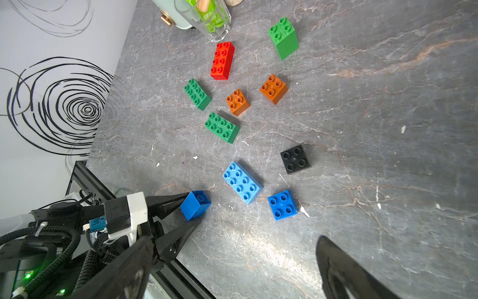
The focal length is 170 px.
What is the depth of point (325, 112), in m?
0.243
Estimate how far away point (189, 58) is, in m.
0.406
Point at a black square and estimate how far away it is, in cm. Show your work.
Pixel: (295, 158)
Opposite edges: (283, 163), (305, 155)
Size in pixels = √((305 − 283)² + (163 − 155)²) = 23 px
Physical size ≈ 3.2 cm
Depth = focal length × physical size ÷ size in pixels = 170 × 3.2 ÷ 23 = 23.7 cm
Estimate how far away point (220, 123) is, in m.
0.302
